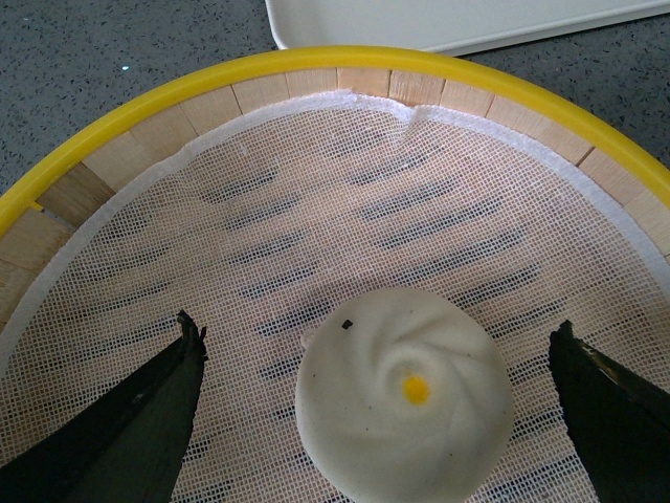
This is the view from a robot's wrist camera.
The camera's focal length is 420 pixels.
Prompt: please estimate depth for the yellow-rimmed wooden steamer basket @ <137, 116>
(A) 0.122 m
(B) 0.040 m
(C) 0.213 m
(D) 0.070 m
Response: (A)

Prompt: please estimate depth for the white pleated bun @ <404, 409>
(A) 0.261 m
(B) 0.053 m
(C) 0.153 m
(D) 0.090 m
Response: (D)

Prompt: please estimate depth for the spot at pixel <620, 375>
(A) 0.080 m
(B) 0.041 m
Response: (A)

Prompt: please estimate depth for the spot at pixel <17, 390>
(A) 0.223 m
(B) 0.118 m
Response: (B)

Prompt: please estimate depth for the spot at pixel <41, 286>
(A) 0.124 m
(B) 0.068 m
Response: (A)

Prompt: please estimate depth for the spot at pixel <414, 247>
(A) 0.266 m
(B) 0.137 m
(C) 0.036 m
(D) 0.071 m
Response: (B)

